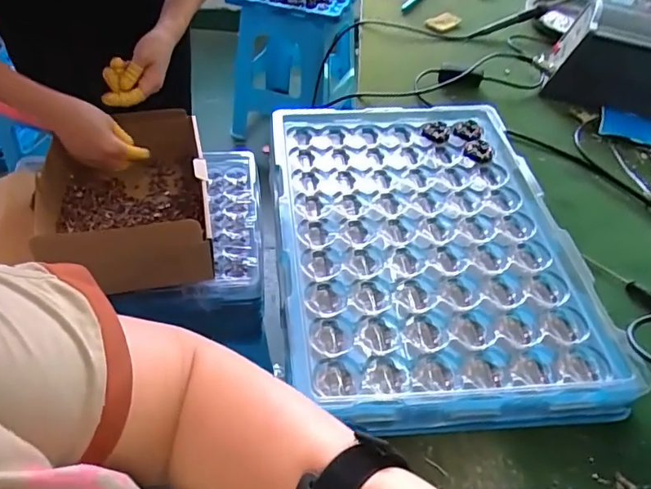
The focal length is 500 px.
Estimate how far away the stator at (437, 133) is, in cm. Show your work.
Edges: (421, 132), (450, 132)
Physical size ≈ 3.5 cm
Size in pixels = 450 − 421 = 29 px
Distance = focal length × physical size ÷ size in pixels = 500 × 3.5 ÷ 29 = 60.3 cm
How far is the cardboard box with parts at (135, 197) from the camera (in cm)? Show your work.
Edges: (33, 201), (207, 201)
Physical size ≈ 23.5 cm
Size in pixels = 207 − 33 = 174 px
Distance = focal length × physical size ÷ size in pixels = 500 × 23.5 ÷ 174 = 67.5 cm
